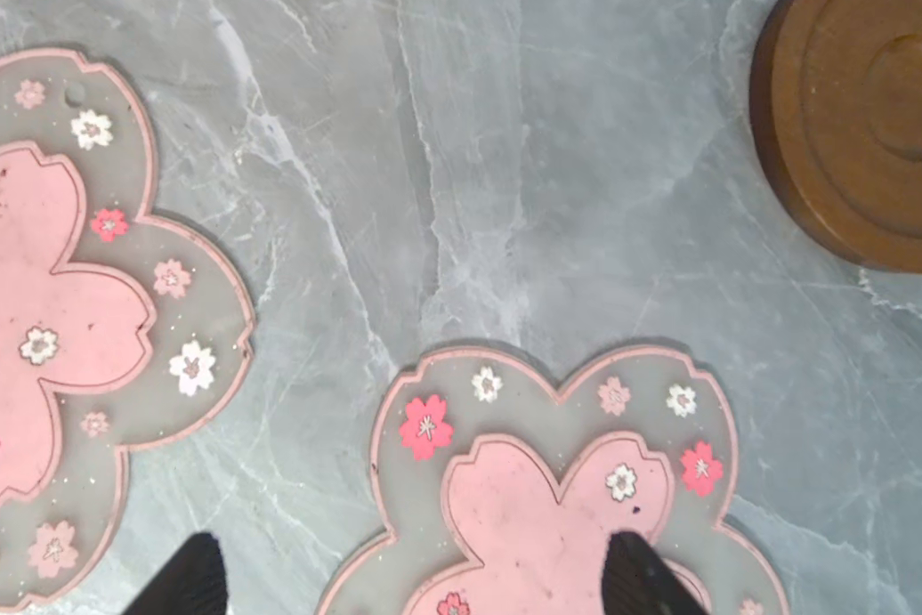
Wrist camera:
Guess how far the wooden coaster at (909,102) is from the lens. Answer in a sentence.
The scene depth at the wooden coaster at (909,102) is 20.3 centimeters.
Relative to the hand, does the wooden coaster at (909,102) fall on the left or right? Answer in a sentence.
In the photo, the wooden coaster at (909,102) is found to the right of the gripper.
